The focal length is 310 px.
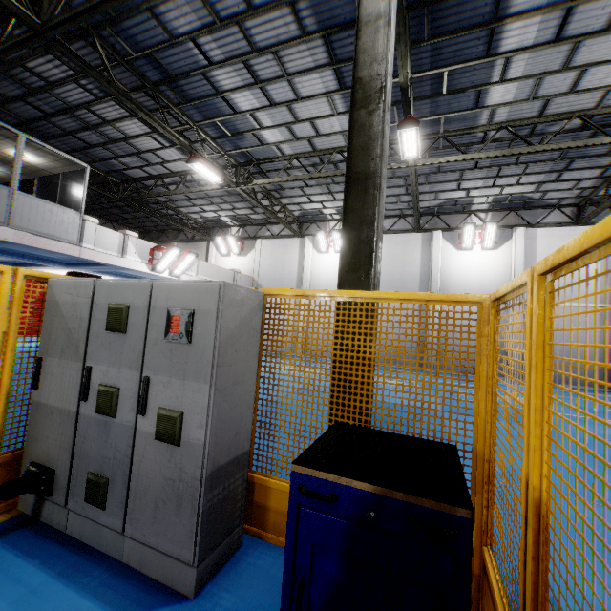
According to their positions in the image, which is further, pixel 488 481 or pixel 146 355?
pixel 146 355

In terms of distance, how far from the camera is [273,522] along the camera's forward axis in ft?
8.89

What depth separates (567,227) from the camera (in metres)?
15.5

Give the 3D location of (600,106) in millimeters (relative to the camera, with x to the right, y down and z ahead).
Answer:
(8752, -5915, 9078)

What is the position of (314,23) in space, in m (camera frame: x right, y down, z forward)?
(0.22, -6.78, 7.34)

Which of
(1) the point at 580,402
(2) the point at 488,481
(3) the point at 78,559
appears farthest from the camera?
(1) the point at 580,402

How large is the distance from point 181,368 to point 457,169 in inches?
577

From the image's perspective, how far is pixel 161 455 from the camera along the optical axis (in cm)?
227

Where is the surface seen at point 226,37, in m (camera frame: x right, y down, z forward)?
(-2.03, -6.91, 7.89)

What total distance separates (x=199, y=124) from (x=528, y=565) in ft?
44.9

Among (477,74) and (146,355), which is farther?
(477,74)

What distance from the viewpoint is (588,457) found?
5.41 m

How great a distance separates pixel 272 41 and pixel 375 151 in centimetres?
683

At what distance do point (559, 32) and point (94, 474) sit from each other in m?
11.7

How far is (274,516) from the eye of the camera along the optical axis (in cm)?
271

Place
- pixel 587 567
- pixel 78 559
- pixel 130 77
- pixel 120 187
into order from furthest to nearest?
1. pixel 120 187
2. pixel 130 77
3. pixel 587 567
4. pixel 78 559

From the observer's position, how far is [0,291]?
8.96ft

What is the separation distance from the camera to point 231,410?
2.40 meters

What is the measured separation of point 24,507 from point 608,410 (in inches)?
568

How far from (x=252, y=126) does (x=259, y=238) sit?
36.1 feet

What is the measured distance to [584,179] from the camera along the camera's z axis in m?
13.1

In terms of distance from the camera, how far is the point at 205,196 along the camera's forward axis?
18094 mm

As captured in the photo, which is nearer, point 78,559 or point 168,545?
point 168,545
